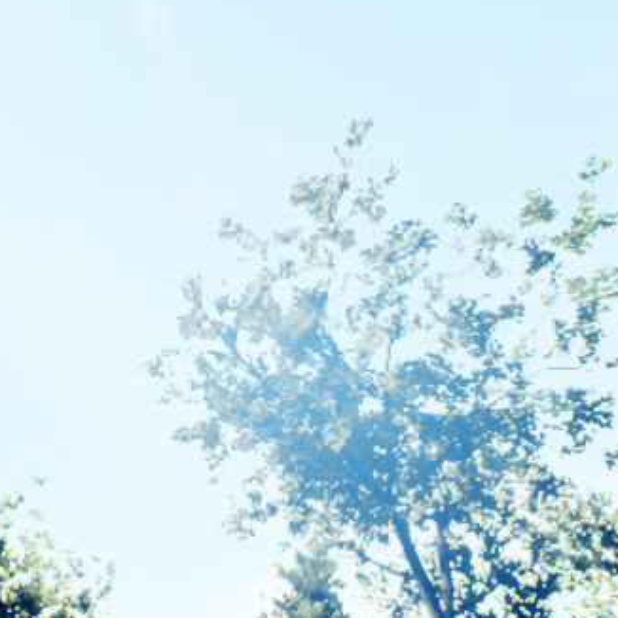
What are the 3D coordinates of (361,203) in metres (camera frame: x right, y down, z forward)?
(1.59, -3.36, 20.94)

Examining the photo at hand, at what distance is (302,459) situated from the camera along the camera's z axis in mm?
22052

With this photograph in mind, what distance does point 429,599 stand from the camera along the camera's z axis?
19023 millimetres

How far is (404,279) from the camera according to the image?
66.6ft

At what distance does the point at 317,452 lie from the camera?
72.7ft

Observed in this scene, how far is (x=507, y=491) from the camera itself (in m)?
28.5

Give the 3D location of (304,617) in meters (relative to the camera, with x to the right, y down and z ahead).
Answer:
(-0.30, 15.50, 29.14)

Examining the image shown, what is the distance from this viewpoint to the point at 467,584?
21.2 meters

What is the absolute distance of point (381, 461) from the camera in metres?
22.3

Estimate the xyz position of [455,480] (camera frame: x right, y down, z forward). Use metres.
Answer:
(5.65, 6.86, 24.15)

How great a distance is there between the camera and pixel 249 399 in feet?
73.9

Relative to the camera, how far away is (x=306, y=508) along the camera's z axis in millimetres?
26034
